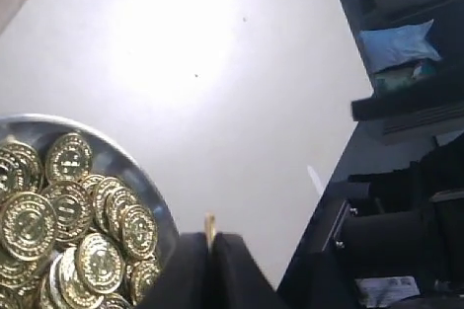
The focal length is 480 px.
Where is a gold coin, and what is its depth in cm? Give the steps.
Location: (28, 220)
Opposite edges: (28, 193), (28, 261)
Span in pixels = 261 − 193 = 68 px
True span ≈ 3.4 cm
Depth = focal length × true span / span in pixels = 480 × 3.4 / 68 = 24.0 cm
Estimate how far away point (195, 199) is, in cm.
37.8
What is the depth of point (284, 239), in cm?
47.5
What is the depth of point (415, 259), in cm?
47.2
